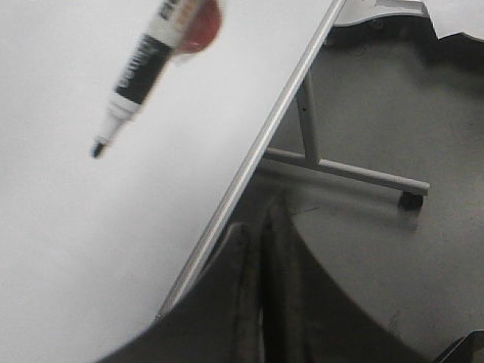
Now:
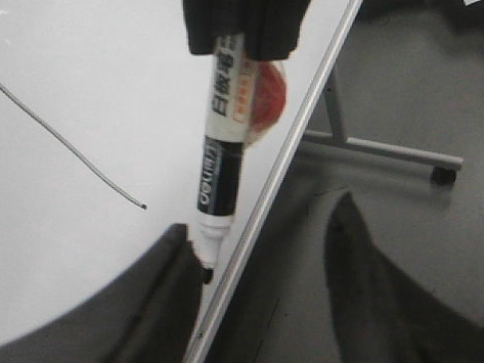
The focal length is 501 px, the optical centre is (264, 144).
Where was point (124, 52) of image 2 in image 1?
[101, 35]
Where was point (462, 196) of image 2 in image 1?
[427, 221]
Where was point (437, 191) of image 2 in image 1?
[404, 216]
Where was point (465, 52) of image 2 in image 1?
[435, 84]
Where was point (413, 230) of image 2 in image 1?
[379, 252]
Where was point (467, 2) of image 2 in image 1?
[439, 36]
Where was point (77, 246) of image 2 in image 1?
[39, 219]
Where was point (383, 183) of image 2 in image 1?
[352, 205]
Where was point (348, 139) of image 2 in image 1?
[320, 161]
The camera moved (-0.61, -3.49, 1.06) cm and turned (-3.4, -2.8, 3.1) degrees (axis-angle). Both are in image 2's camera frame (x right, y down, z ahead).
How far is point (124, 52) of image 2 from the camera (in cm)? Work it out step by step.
Same point in image 1: (101, 35)
Lens distortion: small
Without the rotation = (101, 35) rotated by (3.4, 2.8, -3.1) degrees = (119, 14)
Disparity in y = 14 - 52 = -38 px
Pixels from centre = 14 - 144 = -130 px
Depth = (focal length × move down - pixels from centre × move ahead) / disparity = (501 × (-3.49) - (-130) × 1.06) / (-38) = (-1748.49 - (-137.8)) / (-38) = -1610.69 / (-38) = 42.4 cm
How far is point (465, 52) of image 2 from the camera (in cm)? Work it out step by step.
Same point in image 1: (435, 84)
Lens distortion: small
Without the rotation = (435, 84) rotated by (3.4, 2.8, -3.1) degrees = (460, 42)
Disparity in y = 42 - 52 = -10 px
Pixels from centre = 42 - 144 = -102 px
Depth = (focal length × move down - pixels from centre × move ahead) / disparity = (501 × (-3.49) - (-102) × 1.06) / (-10) = (-1748.49 - (-108.12)) / (-10) = -1640.37 / (-10) = 164.0 cm
